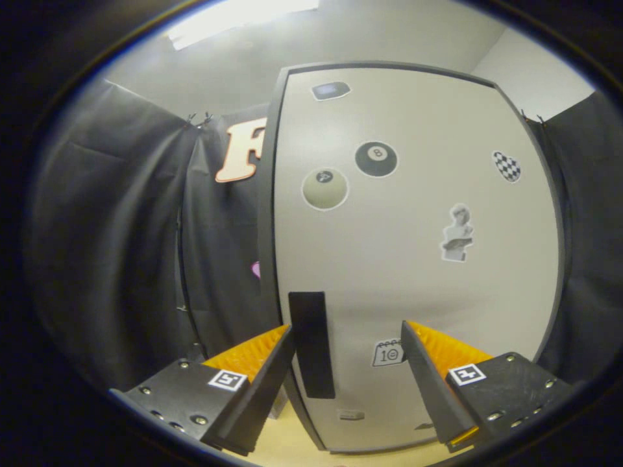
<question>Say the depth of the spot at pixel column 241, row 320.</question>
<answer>From the viewpoint of this photo, the spot at pixel column 241, row 320 is 25.3 in away.</answer>
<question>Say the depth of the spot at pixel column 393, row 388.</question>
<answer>From the viewpoint of this photo, the spot at pixel column 393, row 388 is 6.2 in away.</answer>
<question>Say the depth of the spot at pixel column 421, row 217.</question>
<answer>From the viewpoint of this photo, the spot at pixel column 421, row 217 is 7.0 in away.</answer>
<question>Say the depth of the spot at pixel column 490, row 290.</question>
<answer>From the viewpoint of this photo, the spot at pixel column 490, row 290 is 6.2 in away.</answer>
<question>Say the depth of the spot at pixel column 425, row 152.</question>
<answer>From the viewpoint of this photo, the spot at pixel column 425, row 152 is 7.2 in away.</answer>
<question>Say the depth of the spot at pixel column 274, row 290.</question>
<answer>From the viewpoint of this photo, the spot at pixel column 274, row 290 is 7.2 in away.</answer>
